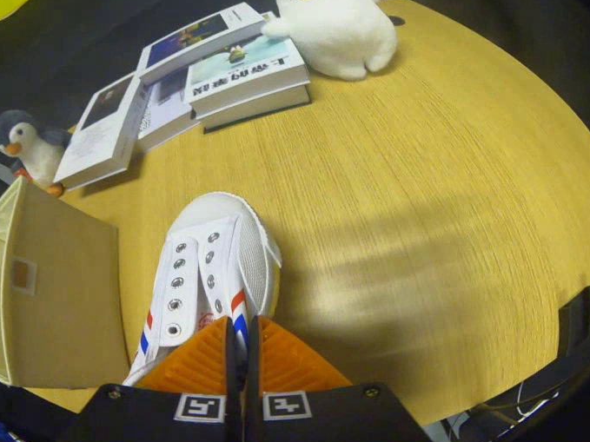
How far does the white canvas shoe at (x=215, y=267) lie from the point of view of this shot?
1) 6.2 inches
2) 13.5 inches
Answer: 1)
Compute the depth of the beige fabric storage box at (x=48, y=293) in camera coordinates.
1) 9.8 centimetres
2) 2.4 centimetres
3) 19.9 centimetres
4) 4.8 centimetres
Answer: 3)
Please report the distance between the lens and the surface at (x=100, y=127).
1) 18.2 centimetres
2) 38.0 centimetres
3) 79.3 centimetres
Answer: 2)
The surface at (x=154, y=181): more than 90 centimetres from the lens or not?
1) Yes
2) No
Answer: 2)
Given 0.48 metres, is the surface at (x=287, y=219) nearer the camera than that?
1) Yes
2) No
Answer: 1)
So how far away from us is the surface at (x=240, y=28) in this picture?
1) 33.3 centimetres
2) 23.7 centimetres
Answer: 1)
